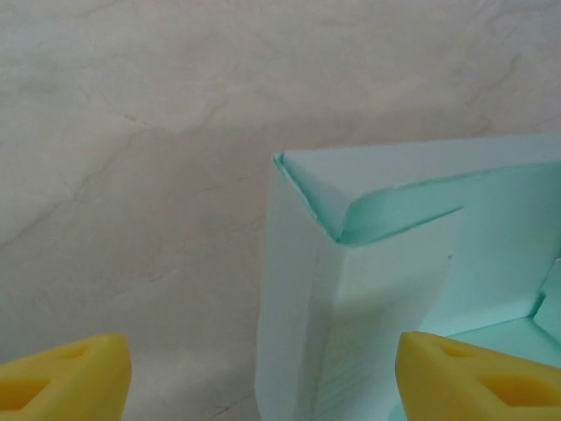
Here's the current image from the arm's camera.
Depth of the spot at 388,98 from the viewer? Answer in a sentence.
Measured from the camera, the spot at 388,98 is 12.7 inches away.
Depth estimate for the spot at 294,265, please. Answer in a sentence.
From the viewpoint of this photo, the spot at 294,265 is 4.3 inches away.
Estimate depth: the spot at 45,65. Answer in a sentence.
The camera is separated from the spot at 45,65 by 10.7 inches.
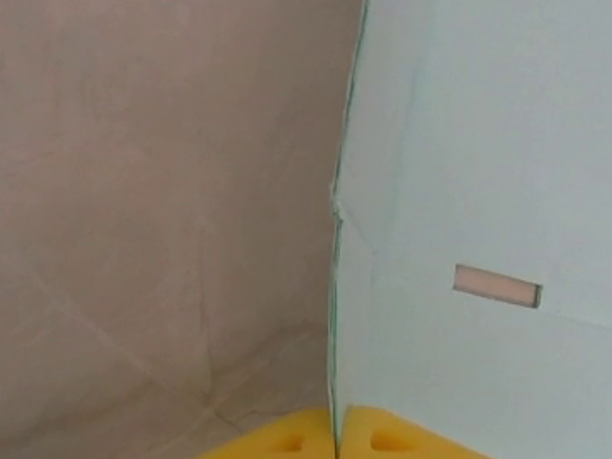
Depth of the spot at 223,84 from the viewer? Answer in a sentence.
Measured from the camera, the spot at 223,84 is 4.5 inches away.
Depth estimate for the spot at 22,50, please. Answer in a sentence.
From the viewpoint of this photo, the spot at 22,50 is 4.1 inches away.
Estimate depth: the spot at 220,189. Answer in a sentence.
The camera is separated from the spot at 220,189 by 4.5 inches.
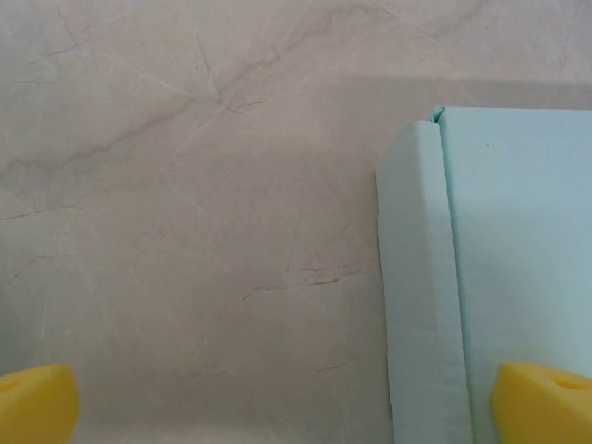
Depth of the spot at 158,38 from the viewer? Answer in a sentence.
Measured from the camera, the spot at 158,38 is 5.7 inches away.
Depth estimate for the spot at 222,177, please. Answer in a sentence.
From the viewpoint of this photo, the spot at 222,177 is 5.4 inches away.
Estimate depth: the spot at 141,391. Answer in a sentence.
The camera is separated from the spot at 141,391 by 4.8 inches.
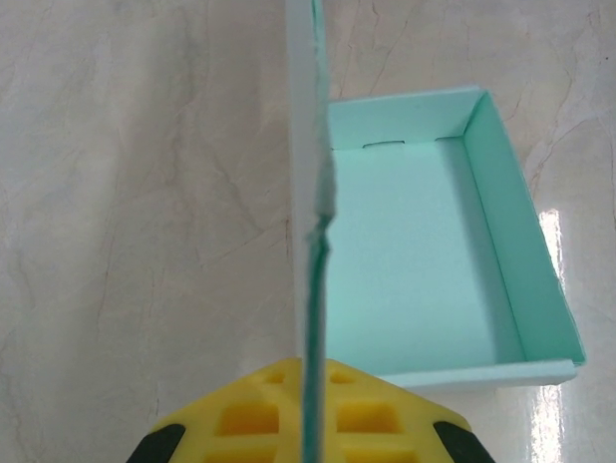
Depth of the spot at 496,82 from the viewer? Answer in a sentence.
Measured from the camera, the spot at 496,82 is 10.1 inches away.
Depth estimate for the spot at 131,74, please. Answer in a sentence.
From the viewpoint of this photo, the spot at 131,74 is 11.3 inches away.
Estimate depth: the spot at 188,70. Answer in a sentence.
The camera is separated from the spot at 188,70 by 11.2 inches.
